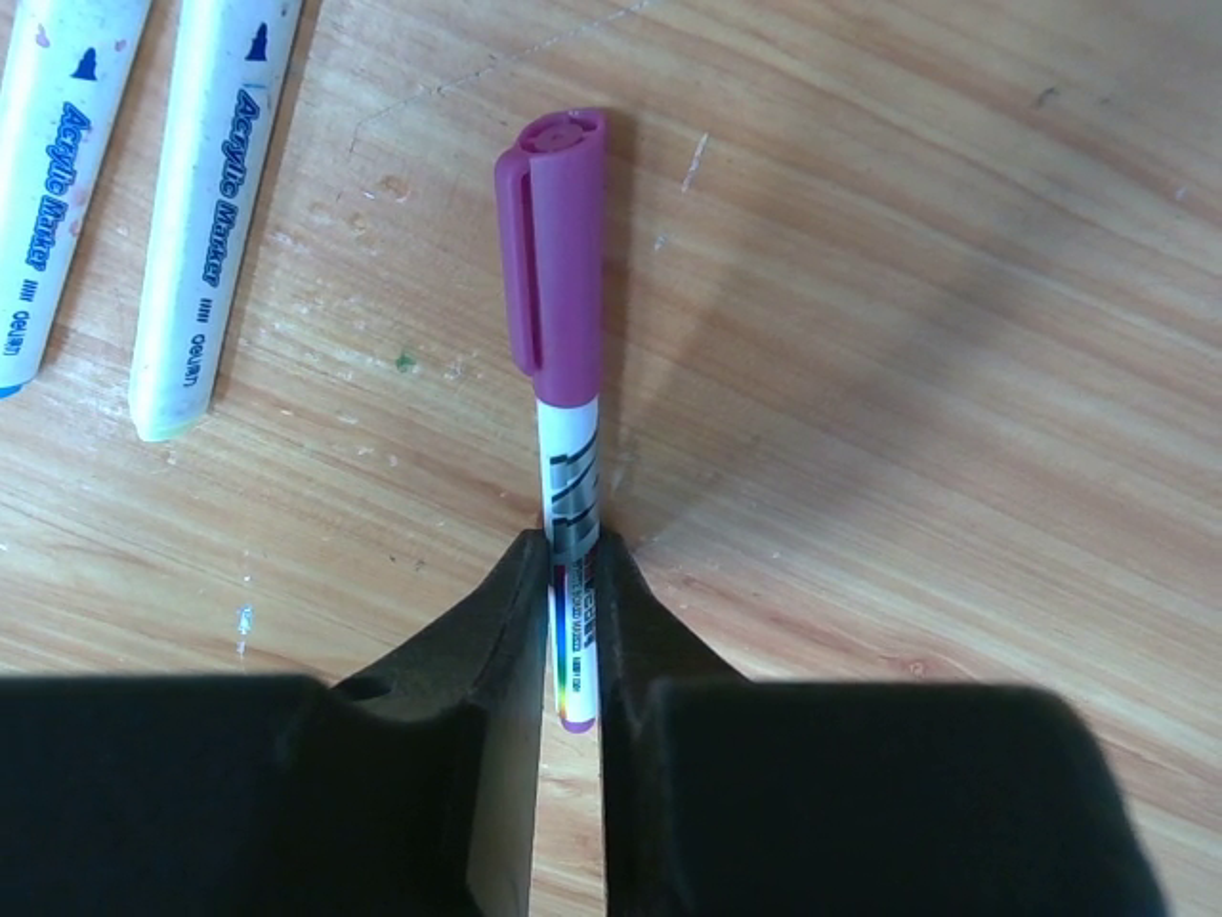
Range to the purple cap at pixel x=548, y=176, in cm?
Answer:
9.5 centimeters.
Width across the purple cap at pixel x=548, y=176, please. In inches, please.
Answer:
0.5 inches.
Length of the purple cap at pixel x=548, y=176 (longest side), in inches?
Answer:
1.7 inches.
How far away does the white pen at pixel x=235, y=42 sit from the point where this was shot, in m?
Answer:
0.089 meters.
